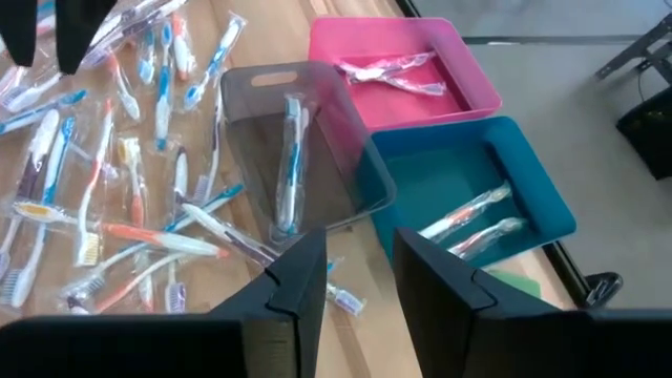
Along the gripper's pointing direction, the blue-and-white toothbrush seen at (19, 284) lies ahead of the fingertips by 14cm.
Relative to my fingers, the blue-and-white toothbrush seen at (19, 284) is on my left.
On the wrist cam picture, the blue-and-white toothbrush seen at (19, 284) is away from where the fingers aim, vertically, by 12cm down.
